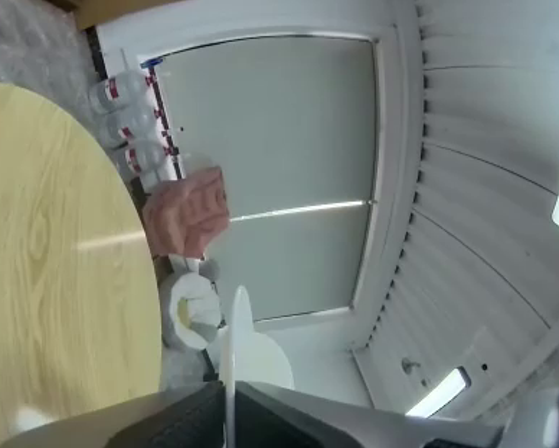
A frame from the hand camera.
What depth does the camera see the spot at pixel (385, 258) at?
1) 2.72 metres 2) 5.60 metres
1

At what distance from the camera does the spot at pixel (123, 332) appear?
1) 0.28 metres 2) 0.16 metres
1

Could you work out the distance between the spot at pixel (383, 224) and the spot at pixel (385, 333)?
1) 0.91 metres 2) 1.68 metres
2

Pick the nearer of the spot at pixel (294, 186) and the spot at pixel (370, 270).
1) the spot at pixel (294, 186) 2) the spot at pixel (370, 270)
1

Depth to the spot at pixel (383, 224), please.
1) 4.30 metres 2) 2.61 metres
2

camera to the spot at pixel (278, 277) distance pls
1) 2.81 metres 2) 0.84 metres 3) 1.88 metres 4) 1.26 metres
1

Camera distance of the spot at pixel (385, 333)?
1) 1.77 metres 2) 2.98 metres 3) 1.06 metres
2

